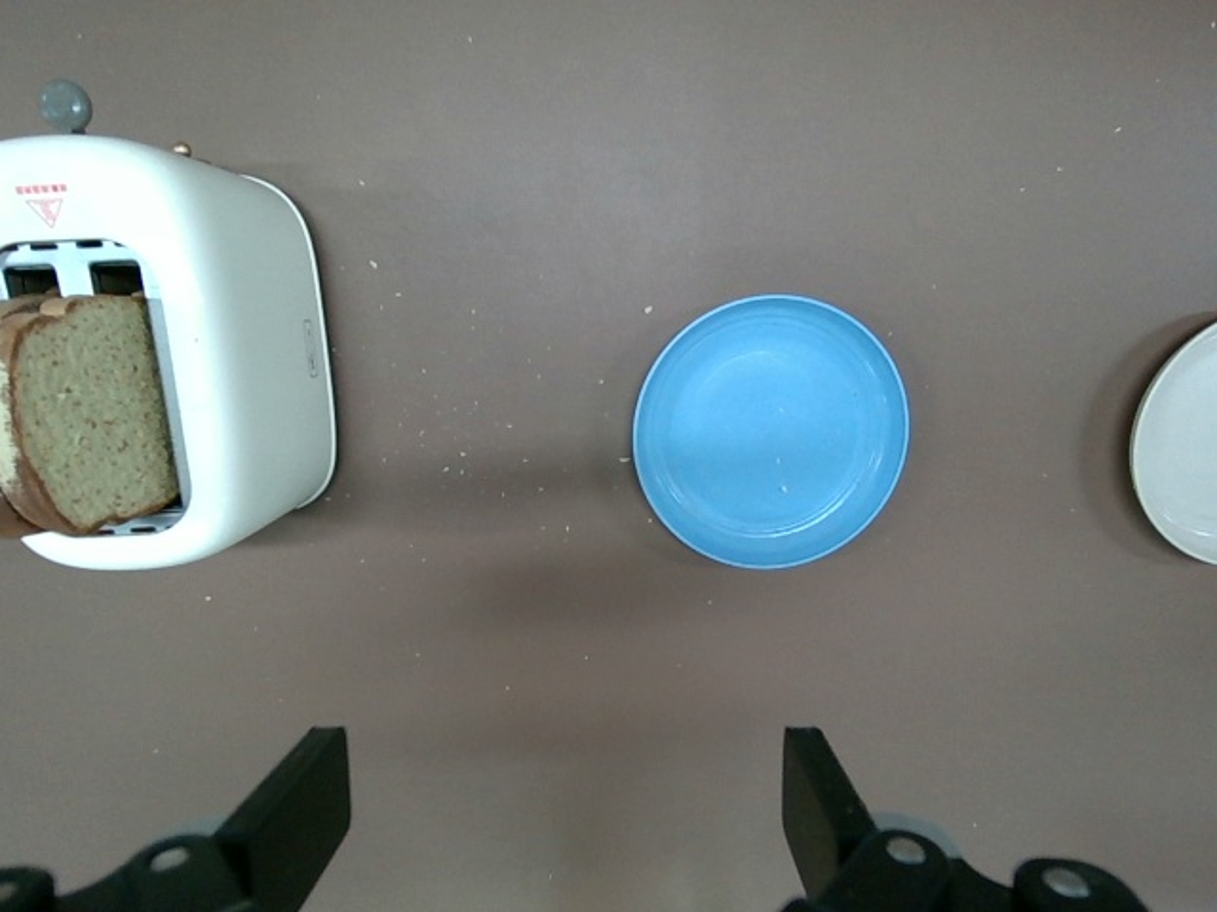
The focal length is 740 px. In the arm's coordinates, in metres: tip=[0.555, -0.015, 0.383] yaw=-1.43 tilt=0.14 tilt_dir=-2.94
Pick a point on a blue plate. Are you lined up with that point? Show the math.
Blue plate: pixel (771, 418)
Where the gripper would land: (596, 427)
Error right in the picture ≈ 0.128 m
Error up in the picture ≈ 0.005 m
Picture right, in the arm's axes = (cos(yaw), sin(yaw)) = (cos(-1.43), sin(-1.43)) = (0.140, -0.990)
Picture up, in the arm's axes = (-sin(yaw), cos(yaw)) = (0.990, 0.140)
Move = error right × picture right + error up × picture up = 0.128 × (0.140, -0.990) + 0.005 × (0.990, 0.140) = (0.023, -0.126) m
New position = tip + move = (0.555, -0.015) + (0.023, -0.126) = (0.578, -0.141) m
Distance to move = √(0.023² + (-0.126)²) = 0.128 m
Lined up (within 0.02 m)? 0.128 ≥ 0.02, so no
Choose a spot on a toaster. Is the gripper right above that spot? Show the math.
Toaster: pixel (103, 217)
Where the gripper would land: (596, 427)
Error right in the picture ≈ -0.234 m
Error up in the picture ≈ 0.138 m
Picture right, in the arm's axes = (cos(yaw), sin(yaw)) = (cos(-1.43), sin(-1.43)) = (0.140, -0.990)
Picture up, in the arm's axes = (-sin(yaw), cos(yaw)) = (0.990, 0.140)
Move = error right × picture right + error up × picture up = -0.234 × (0.140, -0.990) + 0.138 × (0.990, 0.140) = (0.104, 0.251) m
New position = tip + move = (0.555, -0.015) + (0.104, 0.251) = (0.659, 0.236) m
Distance to move = √(0.104² + 0.251²) = 0.272 m
Lined up (within 0.02 m)? 0.272 ≥ 0.02, so no
